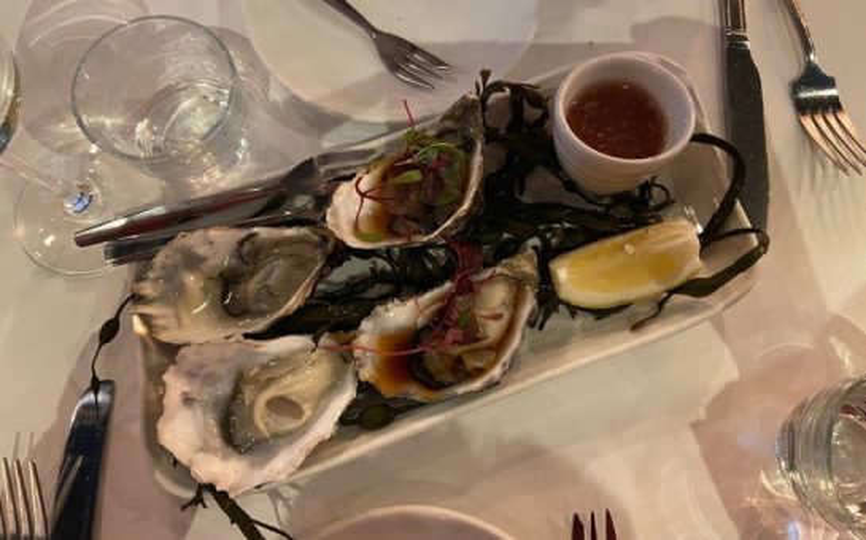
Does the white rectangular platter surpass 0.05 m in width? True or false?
True.
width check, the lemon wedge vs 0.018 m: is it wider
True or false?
True.
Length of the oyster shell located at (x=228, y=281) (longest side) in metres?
Approx. 0.090 m.
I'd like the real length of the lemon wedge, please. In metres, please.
Approx. 0.065 m.
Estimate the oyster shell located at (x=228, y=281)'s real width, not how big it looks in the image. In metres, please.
Approx. 0.048 m.
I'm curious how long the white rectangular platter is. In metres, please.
Approx. 0.275 m.
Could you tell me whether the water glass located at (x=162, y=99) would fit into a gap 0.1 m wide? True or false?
True.
